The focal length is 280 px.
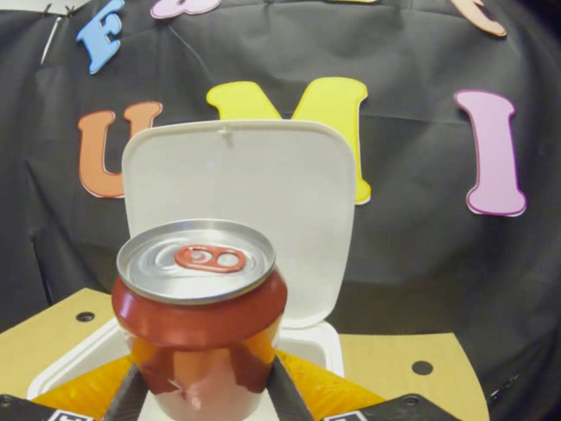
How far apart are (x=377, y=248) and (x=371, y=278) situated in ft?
0.243

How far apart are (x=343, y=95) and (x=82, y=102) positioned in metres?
0.760

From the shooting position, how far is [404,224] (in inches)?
20.29

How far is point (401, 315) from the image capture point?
55.4 cm

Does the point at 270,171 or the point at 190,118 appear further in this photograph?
the point at 190,118

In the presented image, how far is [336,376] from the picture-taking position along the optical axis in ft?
0.342

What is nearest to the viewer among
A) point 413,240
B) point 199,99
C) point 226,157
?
point 226,157

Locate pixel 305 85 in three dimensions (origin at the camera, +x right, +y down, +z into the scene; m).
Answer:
(0.068, -0.298, 0.528)

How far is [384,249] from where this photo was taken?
531mm

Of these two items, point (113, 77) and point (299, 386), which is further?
point (113, 77)

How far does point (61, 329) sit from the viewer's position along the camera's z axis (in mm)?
456

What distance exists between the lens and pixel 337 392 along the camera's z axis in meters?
0.089

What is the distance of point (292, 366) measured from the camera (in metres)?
0.115

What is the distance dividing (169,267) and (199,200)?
5.27 inches

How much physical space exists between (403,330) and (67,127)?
1.175 m

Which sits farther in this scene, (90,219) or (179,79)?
(90,219)

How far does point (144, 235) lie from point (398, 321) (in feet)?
2.098

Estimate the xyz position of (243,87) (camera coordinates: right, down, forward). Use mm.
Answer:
(-66, -311, 555)

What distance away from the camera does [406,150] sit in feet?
1.636

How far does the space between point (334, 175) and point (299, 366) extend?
142mm

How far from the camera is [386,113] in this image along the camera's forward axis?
1.642 ft

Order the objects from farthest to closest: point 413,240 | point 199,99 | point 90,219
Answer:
point 90,219 > point 199,99 > point 413,240

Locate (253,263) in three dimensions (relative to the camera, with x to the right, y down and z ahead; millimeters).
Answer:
(-9, 20, 90)
